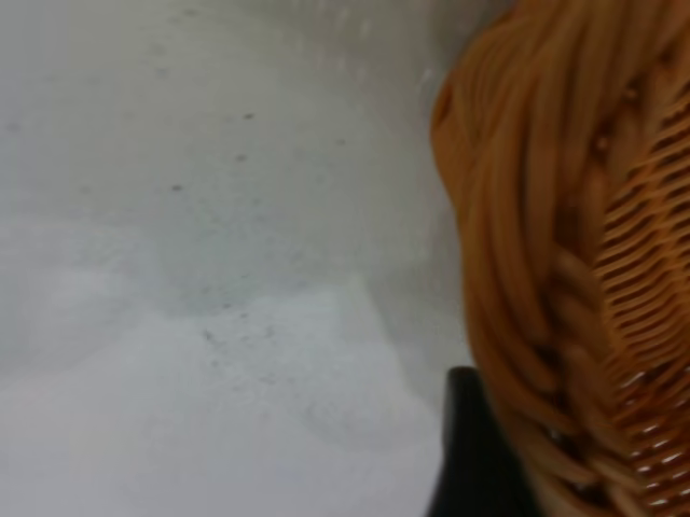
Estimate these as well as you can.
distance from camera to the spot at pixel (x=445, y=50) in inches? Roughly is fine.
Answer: 7 inches.
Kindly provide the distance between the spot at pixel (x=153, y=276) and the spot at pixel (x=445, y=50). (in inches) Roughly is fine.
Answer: 4 inches.
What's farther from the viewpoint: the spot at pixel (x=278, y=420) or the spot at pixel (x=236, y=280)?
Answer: The spot at pixel (x=278, y=420).
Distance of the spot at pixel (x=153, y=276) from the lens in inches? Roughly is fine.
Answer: 7 inches.
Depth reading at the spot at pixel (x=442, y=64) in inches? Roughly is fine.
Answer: 7 inches.
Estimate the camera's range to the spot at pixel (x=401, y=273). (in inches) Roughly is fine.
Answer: 8 inches.
